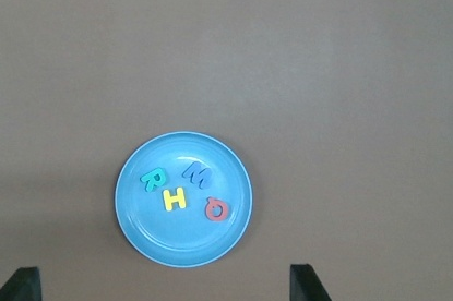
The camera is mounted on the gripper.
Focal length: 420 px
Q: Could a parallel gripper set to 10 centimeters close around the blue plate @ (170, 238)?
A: no
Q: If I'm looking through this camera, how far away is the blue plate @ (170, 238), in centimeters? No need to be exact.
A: about 63 centimeters
